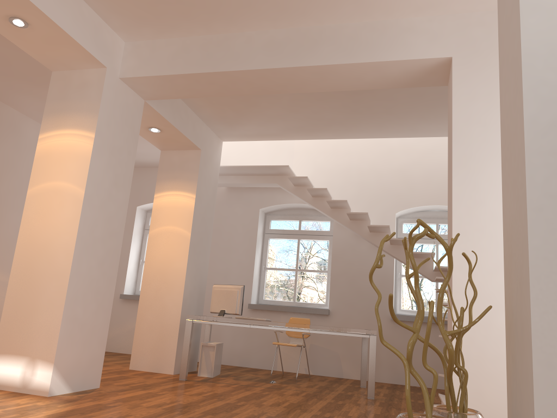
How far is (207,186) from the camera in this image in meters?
6.95

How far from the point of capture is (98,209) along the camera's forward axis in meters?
4.56

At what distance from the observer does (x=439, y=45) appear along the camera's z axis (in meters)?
4.03

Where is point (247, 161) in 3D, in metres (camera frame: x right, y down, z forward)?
(-0.56, -0.84, 8.64)

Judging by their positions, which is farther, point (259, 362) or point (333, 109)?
point (259, 362)

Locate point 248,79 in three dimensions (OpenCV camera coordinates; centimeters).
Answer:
(-29, -124, 464)

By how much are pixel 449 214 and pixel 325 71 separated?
1673 mm

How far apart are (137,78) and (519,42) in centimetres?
409

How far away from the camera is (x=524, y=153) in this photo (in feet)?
4.25

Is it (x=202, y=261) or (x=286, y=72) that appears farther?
(x=202, y=261)

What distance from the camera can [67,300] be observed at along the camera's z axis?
416 centimetres

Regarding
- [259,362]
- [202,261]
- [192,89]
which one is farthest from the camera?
[259,362]

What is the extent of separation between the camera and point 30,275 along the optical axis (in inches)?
169

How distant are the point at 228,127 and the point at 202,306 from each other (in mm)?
2576

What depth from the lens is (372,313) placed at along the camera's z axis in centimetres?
746

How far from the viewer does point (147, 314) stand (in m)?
6.34

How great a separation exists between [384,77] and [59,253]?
3.32m

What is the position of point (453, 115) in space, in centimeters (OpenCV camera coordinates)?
(140, -75, 386)

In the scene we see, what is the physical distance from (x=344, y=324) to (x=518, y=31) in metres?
6.56

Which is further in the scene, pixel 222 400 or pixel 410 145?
pixel 410 145

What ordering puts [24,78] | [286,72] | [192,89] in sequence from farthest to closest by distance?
[24,78] > [192,89] > [286,72]

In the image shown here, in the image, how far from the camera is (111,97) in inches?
186

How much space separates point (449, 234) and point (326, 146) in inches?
180
